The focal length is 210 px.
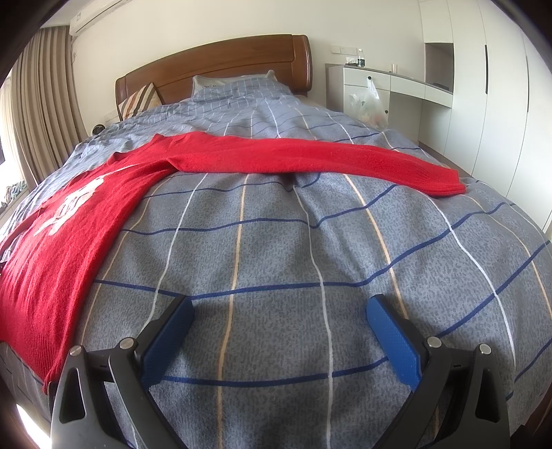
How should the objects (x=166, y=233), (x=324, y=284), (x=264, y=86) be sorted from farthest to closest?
(x=264, y=86) > (x=166, y=233) > (x=324, y=284)

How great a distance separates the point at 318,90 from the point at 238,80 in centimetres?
79.3

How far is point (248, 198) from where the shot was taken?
0.169 meters

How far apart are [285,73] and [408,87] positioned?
40.73 inches

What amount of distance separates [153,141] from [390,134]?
0.449 m

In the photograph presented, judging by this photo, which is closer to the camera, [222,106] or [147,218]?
[147,218]

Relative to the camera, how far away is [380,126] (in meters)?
1.371

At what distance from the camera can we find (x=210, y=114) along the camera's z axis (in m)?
0.637

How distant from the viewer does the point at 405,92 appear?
3.931ft

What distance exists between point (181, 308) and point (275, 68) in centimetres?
189.2

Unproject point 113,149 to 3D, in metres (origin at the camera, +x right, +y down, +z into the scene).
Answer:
(-0.614, -0.325, 0.556)

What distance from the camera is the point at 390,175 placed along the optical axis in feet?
0.519

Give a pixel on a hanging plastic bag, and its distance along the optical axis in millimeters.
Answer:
(368,103), 1251 millimeters

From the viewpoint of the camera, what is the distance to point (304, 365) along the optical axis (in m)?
0.077

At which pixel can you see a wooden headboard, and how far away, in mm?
(224, 59), 1243 mm

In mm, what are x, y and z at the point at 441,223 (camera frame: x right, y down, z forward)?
(99, -8, 102)

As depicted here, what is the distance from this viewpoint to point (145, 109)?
4.309 feet

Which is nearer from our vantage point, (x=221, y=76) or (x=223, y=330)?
(x=223, y=330)

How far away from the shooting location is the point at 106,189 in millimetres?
220
